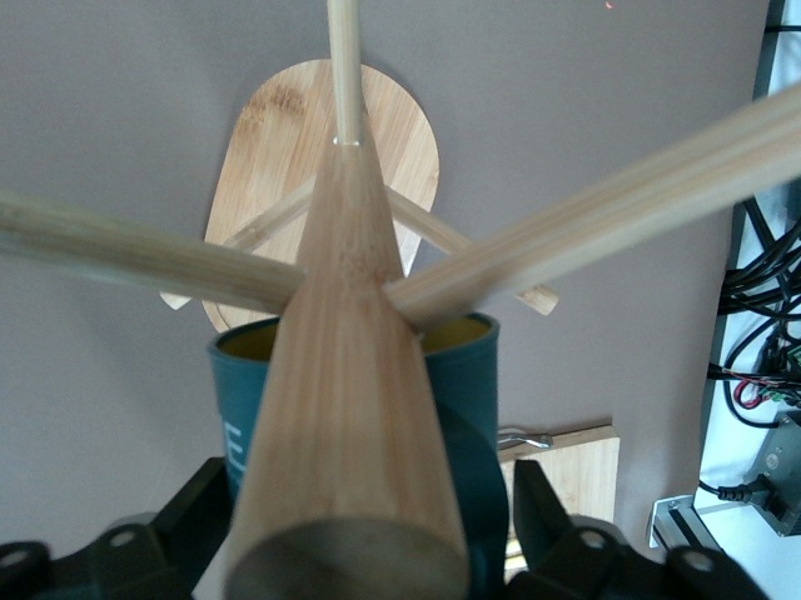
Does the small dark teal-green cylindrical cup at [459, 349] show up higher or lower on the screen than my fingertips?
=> Higher.
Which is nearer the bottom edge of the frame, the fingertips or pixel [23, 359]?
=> The fingertips.
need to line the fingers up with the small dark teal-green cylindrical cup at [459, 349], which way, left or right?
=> Right.
